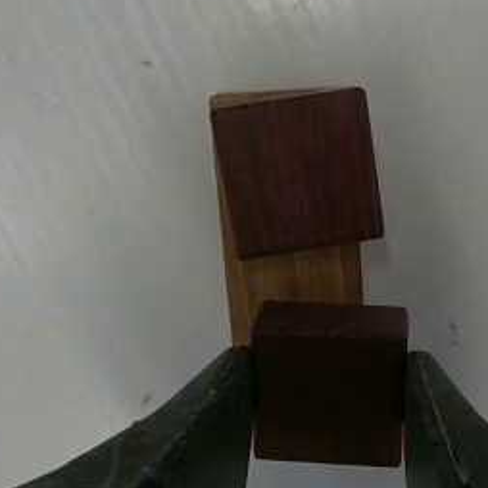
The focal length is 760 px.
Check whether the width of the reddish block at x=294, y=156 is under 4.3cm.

yes

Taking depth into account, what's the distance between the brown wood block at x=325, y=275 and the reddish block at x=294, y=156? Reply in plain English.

Straight line: 3.0cm.

